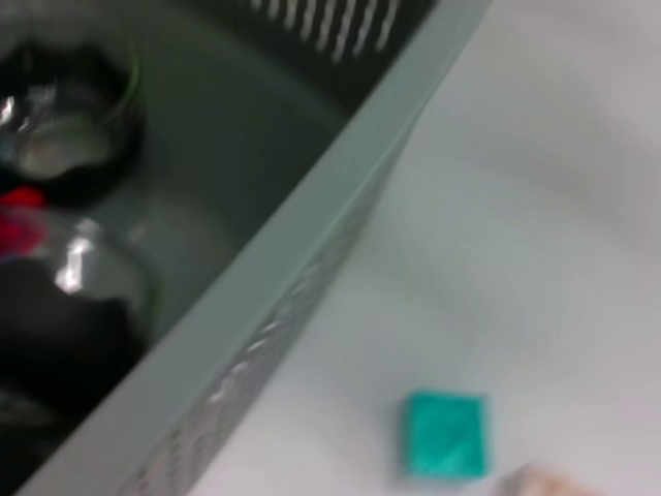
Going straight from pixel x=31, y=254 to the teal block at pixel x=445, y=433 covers 16.7 centimeters.
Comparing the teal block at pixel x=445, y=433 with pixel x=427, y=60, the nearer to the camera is pixel x=427, y=60.
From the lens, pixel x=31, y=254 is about 19.2 centimeters away.
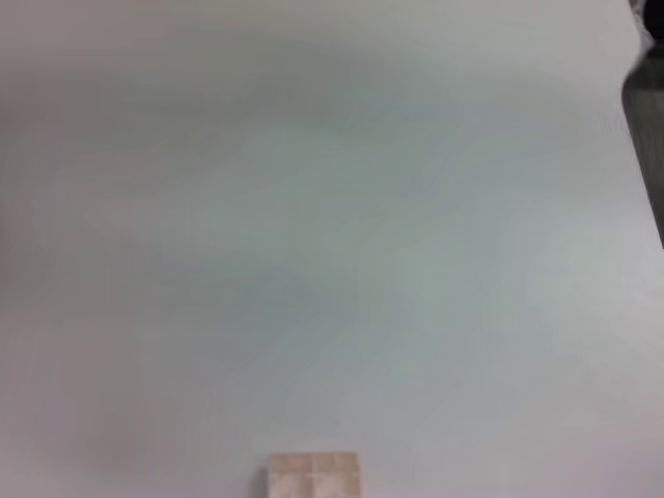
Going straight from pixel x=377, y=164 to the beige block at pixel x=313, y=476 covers 14.6 centimeters.
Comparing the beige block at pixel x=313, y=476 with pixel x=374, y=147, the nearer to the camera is the beige block at pixel x=313, y=476.
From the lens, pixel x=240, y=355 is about 24.3 centimeters away.
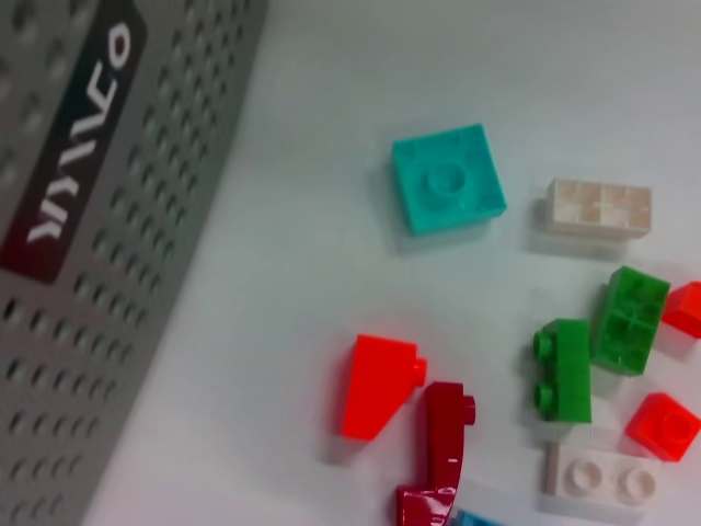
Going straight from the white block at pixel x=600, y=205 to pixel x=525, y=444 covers 8.1 centimeters.
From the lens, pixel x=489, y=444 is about 21.1 centimeters away.
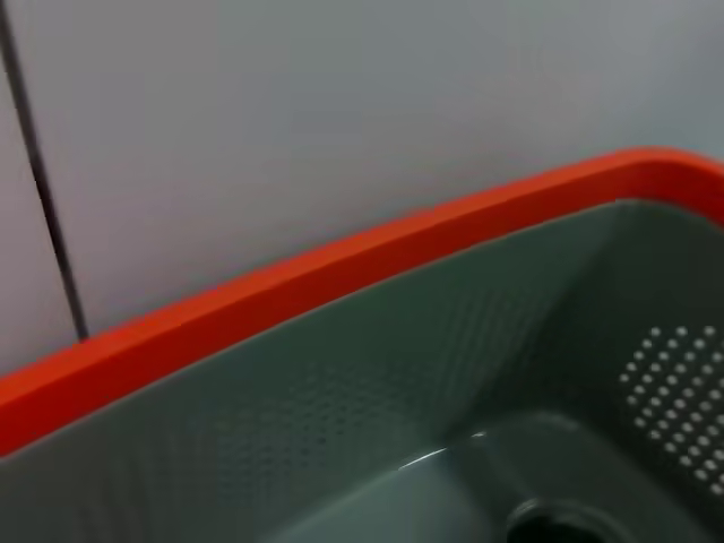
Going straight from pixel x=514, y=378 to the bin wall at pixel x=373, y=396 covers 11.2 centimeters.
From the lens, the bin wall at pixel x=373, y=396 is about 31.8 centimeters away.
